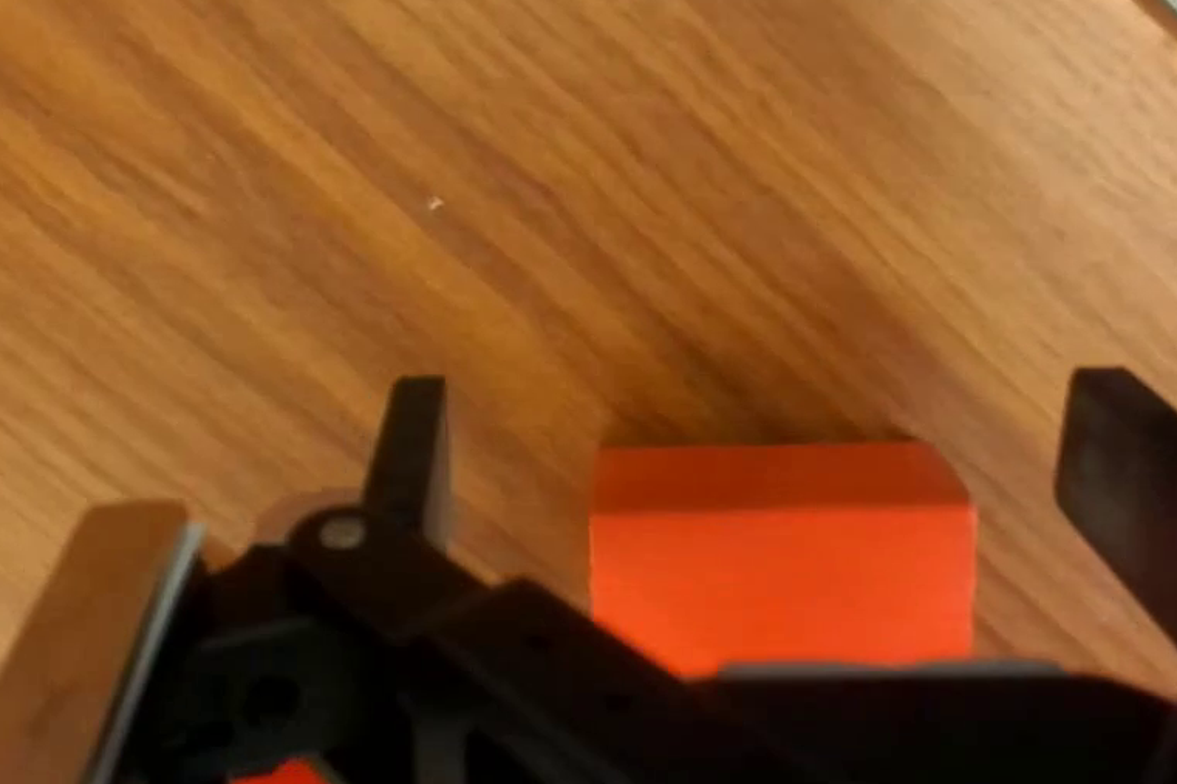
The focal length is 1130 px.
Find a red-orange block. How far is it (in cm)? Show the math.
Pixel: (778, 552)
Edges: (591, 564), (975, 556)
Span in pixels = √((975 - 591)² + (564 - 556)²) = 384 px
True span ≈ 6.1 cm
Distance from the camera = focal length · true span / span in pixels = 1130 · 6.1 / 384 = 18.0 cm
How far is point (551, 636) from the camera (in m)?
0.090
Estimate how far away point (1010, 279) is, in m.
0.201
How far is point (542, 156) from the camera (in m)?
0.200
